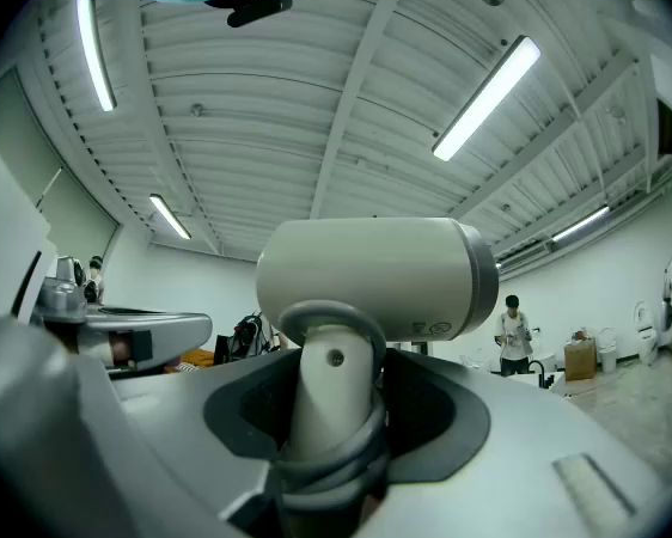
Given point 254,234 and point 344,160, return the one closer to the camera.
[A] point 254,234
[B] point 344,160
B
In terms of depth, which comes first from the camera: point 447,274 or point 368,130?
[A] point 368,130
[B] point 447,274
B
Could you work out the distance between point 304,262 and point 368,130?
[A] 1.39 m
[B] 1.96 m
B
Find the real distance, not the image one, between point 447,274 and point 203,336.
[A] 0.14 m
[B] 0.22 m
B
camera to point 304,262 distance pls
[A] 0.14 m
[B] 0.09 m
B
